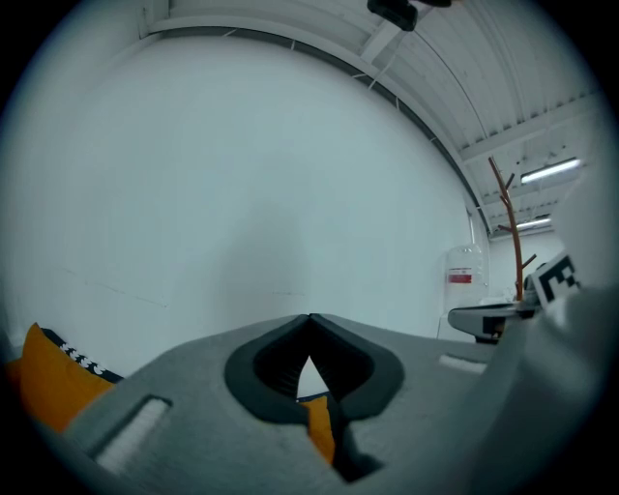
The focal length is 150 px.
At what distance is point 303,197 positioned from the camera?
456mm

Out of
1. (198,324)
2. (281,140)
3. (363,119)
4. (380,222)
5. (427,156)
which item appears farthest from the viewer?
(427,156)

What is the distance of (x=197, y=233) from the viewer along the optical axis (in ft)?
1.079

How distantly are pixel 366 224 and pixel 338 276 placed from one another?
236 millimetres

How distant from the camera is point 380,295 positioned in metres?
0.532

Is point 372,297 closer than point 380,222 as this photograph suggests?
Yes

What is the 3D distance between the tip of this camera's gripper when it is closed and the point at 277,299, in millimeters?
306

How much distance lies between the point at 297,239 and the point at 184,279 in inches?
12.94

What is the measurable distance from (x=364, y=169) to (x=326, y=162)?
200 millimetres

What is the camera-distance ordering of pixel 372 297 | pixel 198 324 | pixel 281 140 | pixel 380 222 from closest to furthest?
1. pixel 198 324
2. pixel 281 140
3. pixel 372 297
4. pixel 380 222

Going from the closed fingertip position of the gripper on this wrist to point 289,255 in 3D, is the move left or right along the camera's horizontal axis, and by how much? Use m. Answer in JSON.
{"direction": "left", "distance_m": 0.062}

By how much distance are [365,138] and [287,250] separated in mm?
723

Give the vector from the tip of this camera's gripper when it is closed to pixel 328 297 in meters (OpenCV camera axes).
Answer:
(0.055, 0.110, 0.334)

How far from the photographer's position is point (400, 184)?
701 millimetres

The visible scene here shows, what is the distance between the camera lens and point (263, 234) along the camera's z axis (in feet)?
1.296

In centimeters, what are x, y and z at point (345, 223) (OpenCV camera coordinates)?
(13.3, -7.8, 50.7)

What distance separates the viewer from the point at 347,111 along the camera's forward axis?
640 mm

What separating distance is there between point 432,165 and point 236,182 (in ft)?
5.296

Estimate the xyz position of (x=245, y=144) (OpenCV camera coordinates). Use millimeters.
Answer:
(-208, -334, 403)

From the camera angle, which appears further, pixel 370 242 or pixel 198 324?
pixel 370 242

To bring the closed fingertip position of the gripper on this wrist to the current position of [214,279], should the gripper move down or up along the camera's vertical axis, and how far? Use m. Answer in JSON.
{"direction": "down", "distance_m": 0.034}

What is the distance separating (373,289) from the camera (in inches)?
20.50

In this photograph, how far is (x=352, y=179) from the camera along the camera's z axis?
0.553m

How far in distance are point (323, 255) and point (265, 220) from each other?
0.205 metres

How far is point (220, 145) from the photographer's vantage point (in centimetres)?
37.1

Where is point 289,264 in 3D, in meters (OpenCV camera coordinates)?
(-0.054, 0.054, 0.412)

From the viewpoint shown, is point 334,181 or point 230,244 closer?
point 230,244
